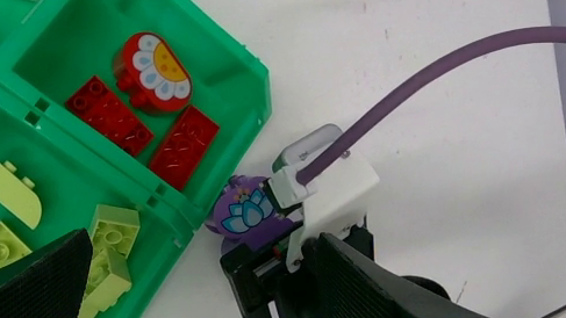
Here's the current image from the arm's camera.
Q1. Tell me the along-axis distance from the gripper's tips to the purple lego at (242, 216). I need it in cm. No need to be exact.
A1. The remaining forward travel before the fingers are even with the purple lego at (242, 216) is 13 cm.

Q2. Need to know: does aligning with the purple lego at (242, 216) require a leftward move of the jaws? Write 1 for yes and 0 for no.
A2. 0

